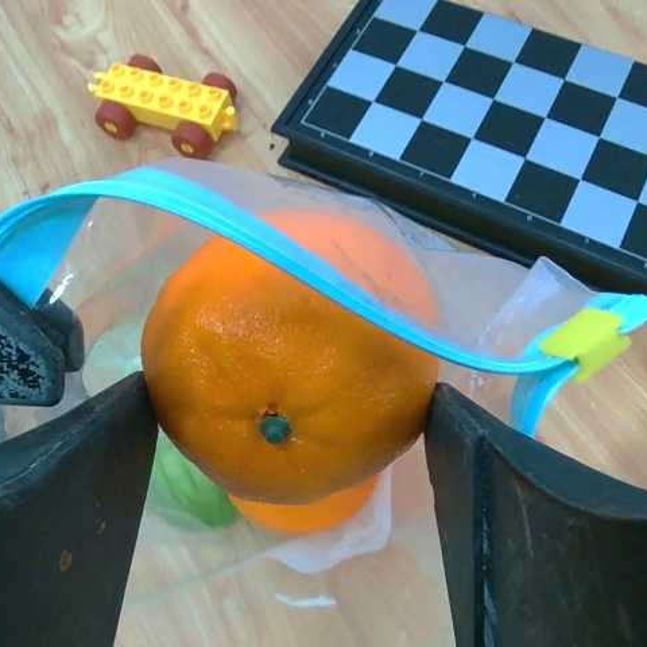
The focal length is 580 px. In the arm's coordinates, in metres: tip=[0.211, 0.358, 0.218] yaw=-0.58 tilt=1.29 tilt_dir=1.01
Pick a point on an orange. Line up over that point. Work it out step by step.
Orange: pixel (287, 379)
Going straight down, the gripper lands at: (290, 390)
Error right in the picture ≈ 0.003 m
Error up in the picture ≈ -0.008 m
Picture right, in the arm's axes = (cos(yaw), sin(yaw)) = (cos(-0.58), sin(-0.58)) = (0.836, -0.548)
Picture up, in the arm's axes = (-sin(yaw), cos(yaw)) = (0.548, 0.836)
Move = error right × picture right + error up × picture up = 0.003 × (0.836, -0.548) + (-0.008) × (0.548, 0.836) = (-0.002, -0.008) m
Target = tip + move = (0.211, 0.358) + (-0.002, -0.008) = (0.209, 0.350) m
Length of the move = √((-0.002)² + (-0.008)²) = 0.008 m
Lined up before moving (within 0.02 m)? 0.008 < 0.02, so yes
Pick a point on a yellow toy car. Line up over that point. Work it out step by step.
Yellow toy car: pixel (159, 101)
Going straight down, the gripper lands at: (290, 390)
Error right in the picture ≈ -0.115 m
Error up in the picture ≈ 0.263 m
Picture right, in the arm's axes = (cos(yaw), sin(yaw)) = (cos(-0.58), sin(-0.58)) = (0.836, -0.548)
Picture up, in the arm's axes = (-sin(yaw), cos(yaw)) = (0.548, 0.836)
Move = error right × picture right + error up × picture up = -0.115 × (0.836, -0.548) + 0.263 × (0.548, 0.836) = (0.048, 0.283) m
Target = tip + move = (0.211, 0.358) + (0.048, 0.283) = (0.259, 0.641) m
Length of the move = √(0.048² + 0.283²) = 0.287 m
Lined up before moving (within 0.02 m)? 0.287 ≥ 0.02, so no
